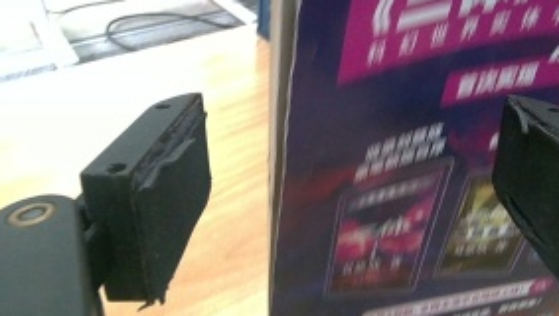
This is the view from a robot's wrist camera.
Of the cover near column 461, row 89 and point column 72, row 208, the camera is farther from the cover near column 461, row 89.
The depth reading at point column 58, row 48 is 1531 mm.
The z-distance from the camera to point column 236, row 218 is 296 mm.
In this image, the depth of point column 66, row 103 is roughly 379 mm.
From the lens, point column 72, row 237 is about 67 mm away.
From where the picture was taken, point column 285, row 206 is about 128 mm away.
